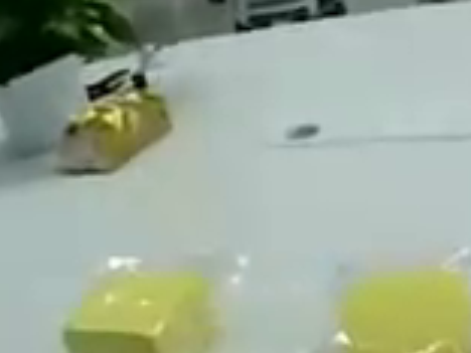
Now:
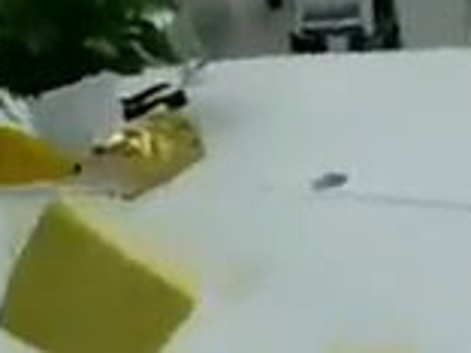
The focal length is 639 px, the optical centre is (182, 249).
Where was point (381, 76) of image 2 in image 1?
[341, 38]
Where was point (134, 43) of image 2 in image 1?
[94, 27]
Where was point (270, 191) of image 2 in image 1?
[244, 147]
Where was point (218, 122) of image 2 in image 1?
[182, 96]
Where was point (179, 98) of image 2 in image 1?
[140, 81]
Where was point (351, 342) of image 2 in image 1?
[349, 262]
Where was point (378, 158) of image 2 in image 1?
[349, 107]
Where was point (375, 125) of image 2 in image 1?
[339, 79]
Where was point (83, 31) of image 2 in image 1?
[44, 15]
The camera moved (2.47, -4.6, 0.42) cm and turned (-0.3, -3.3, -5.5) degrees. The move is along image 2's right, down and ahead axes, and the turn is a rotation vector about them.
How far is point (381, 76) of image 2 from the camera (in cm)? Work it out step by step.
Same point in image 1: (341, 38)
Lens distortion: too large to triangulate
Estimated depth ≈ 102.1 cm
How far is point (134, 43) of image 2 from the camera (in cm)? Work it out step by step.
Same point in image 1: (94, 27)
Lens distortion: too large to triangulate
Estimated depth ≈ 92.2 cm
